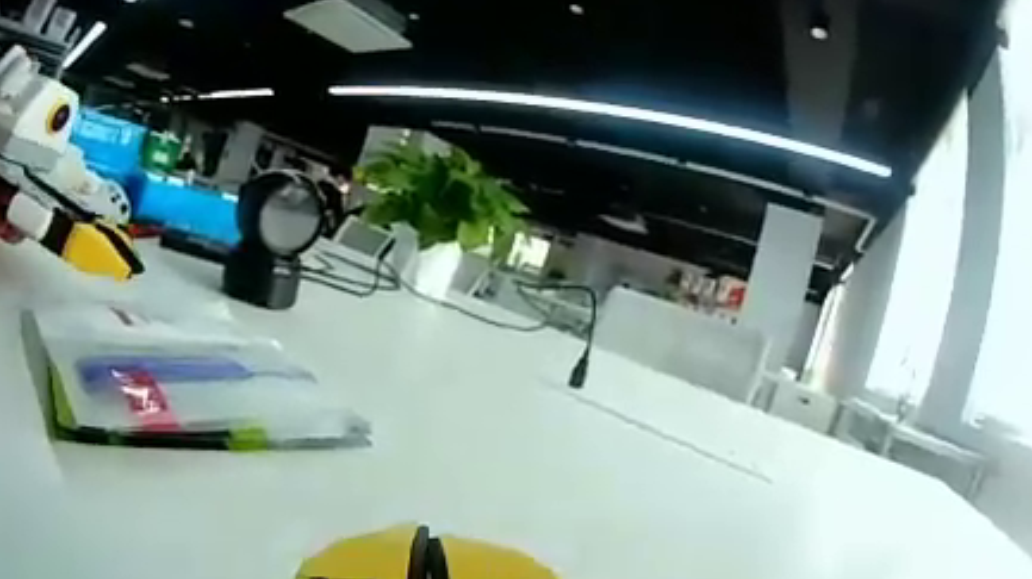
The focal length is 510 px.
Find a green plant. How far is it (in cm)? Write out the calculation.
Location: (439, 201)
Endpoints: (365, 161), (514, 235)
Apparent size = √((514 − 365)² + (235 − 161)²) = 166 px
Physical size ≈ 34.5 cm
Depth = focal length × physical size ÷ apparent size = 510 × 34.5 ÷ 166 = 106.0 cm
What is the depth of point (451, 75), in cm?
464.2
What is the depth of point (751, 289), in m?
4.603
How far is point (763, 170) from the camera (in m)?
4.177
